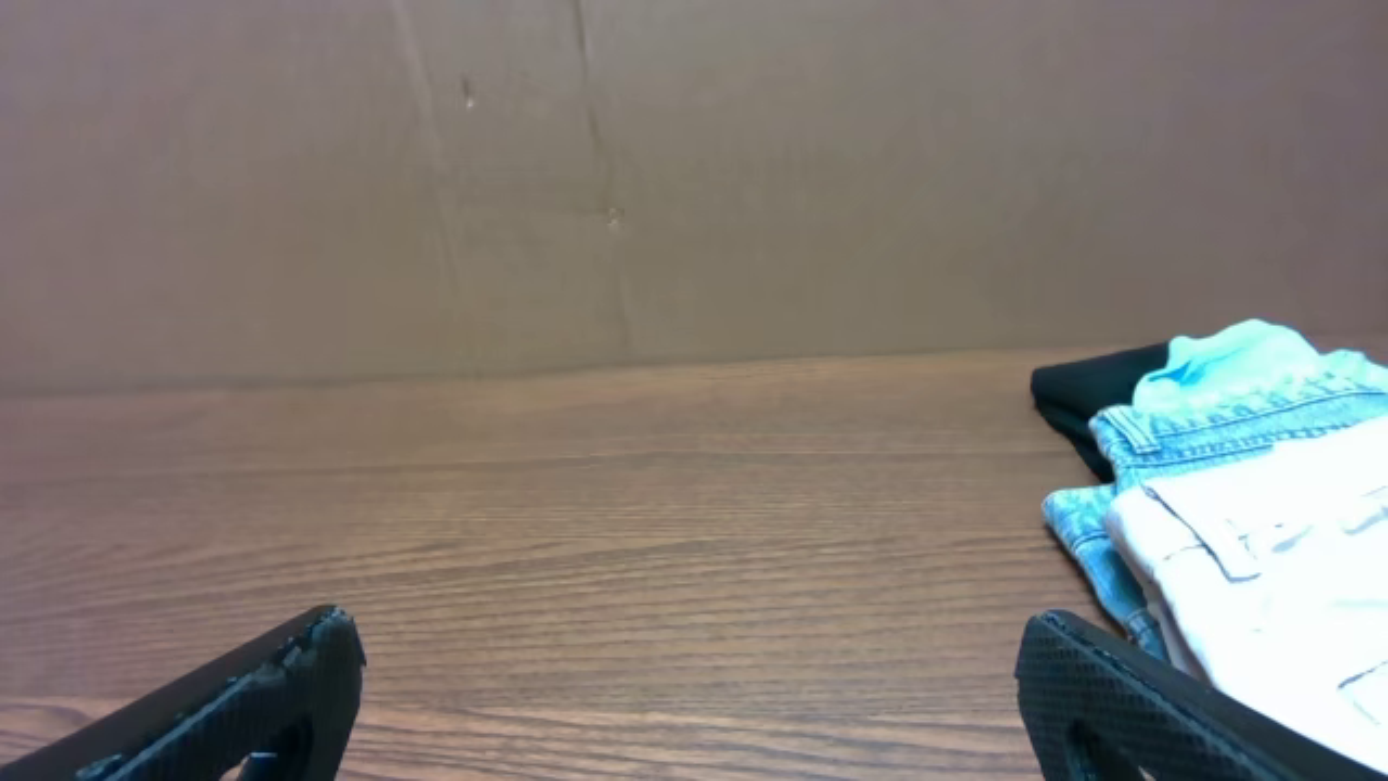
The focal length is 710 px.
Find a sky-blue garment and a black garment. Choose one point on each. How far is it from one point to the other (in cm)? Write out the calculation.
Sky-blue garment: at (1254, 350), depth ≈ 43.5 cm
Black garment: at (1081, 387), depth ≈ 46.2 cm
Offset across the image ≈ 9.7 cm
Depth offset = 46.2 - 43.5 = 2.7 cm
Straight-line distance = sqrt(offset across the image^2 + depth offset^2) = sqrt(9.7^2 + 2.7^2) = 10.1 cm
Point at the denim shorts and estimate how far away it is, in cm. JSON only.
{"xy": [1211, 430], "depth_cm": 36.4}
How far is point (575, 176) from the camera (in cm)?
58.4
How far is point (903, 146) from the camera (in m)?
0.550
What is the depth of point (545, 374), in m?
0.657
